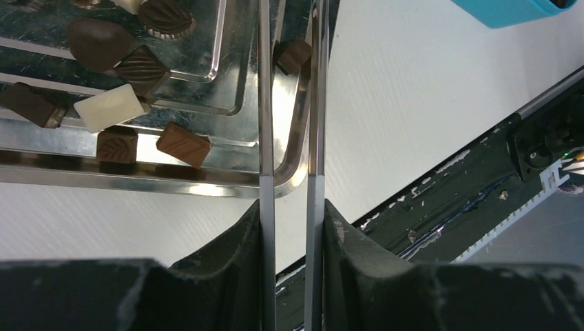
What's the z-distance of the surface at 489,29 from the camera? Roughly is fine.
Approx. 30 cm
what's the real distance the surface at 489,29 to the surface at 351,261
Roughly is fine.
Approx. 33 cm
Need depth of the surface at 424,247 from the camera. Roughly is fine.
Approx. 33 cm
